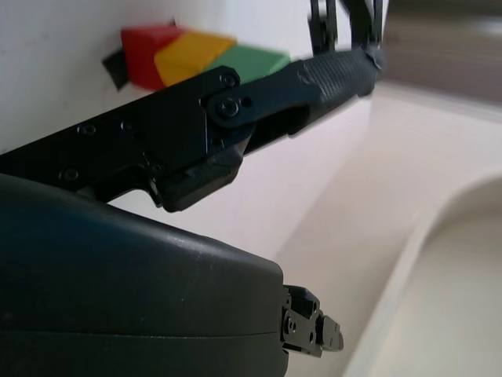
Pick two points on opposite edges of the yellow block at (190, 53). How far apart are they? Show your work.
True span ≈ 5.5 cm
Endpoints: (160, 75), (216, 36)
Span in the image = √((216 − 160)² + (75 − 36)²) = 68 px
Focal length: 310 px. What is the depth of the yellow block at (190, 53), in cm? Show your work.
Depth = focal length × true span / span in the image = 310 × 5.5 / 68 = 25.1 cm
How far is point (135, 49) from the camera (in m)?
0.259
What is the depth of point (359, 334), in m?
0.672
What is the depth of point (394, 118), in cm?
110.0
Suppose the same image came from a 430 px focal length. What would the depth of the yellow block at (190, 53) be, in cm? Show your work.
Depth = focal length × true span / span in the image = 430 × 5.5 / 68 = 34.8 cm
